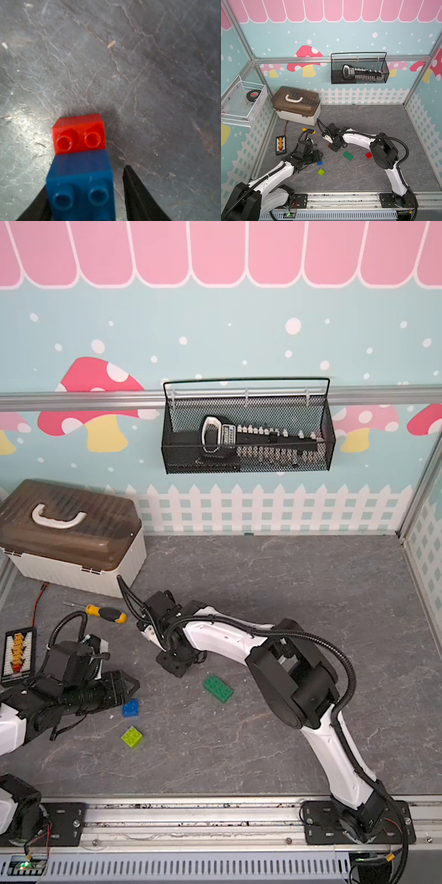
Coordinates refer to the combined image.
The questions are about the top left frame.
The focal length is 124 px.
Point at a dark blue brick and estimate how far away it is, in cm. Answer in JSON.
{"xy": [81, 172], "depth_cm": 6.0}
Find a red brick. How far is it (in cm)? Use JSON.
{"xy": [78, 134], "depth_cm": 7.5}
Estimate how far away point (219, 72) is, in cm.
9.2
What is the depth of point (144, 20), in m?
0.083
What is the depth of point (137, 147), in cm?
10.0
